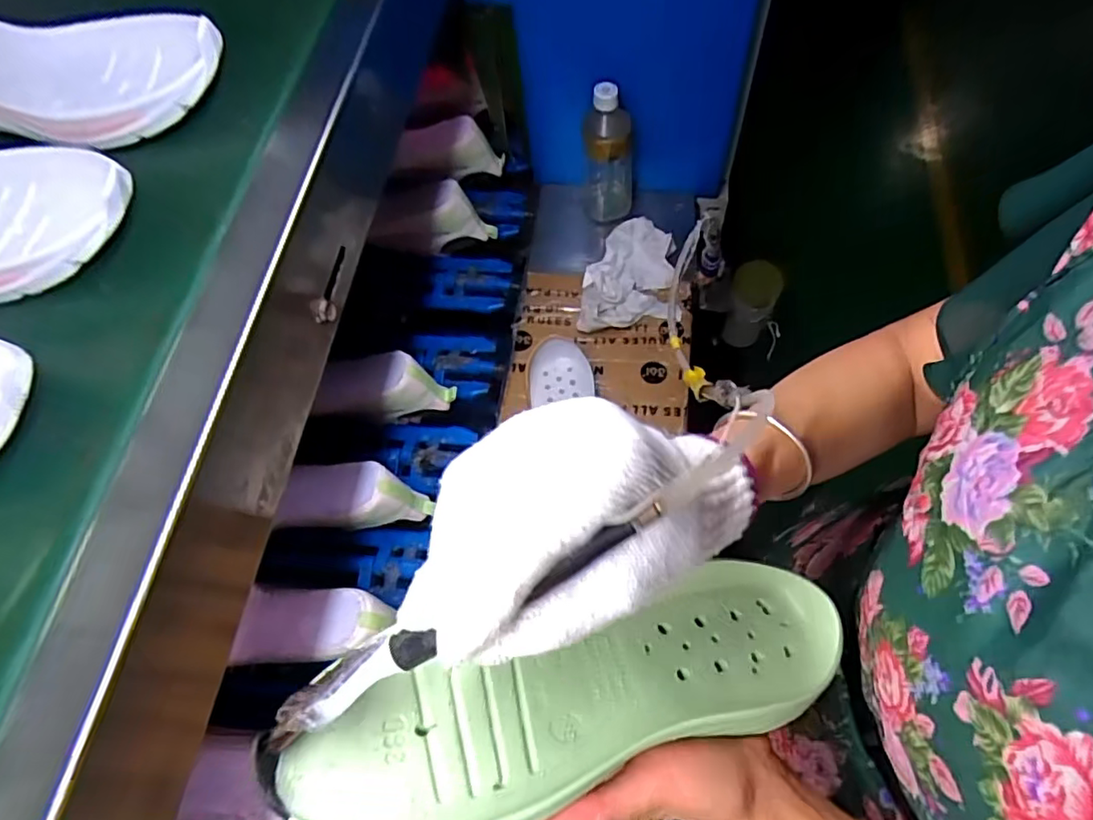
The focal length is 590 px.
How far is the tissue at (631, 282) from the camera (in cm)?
79.0
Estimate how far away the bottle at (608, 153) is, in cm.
75.7
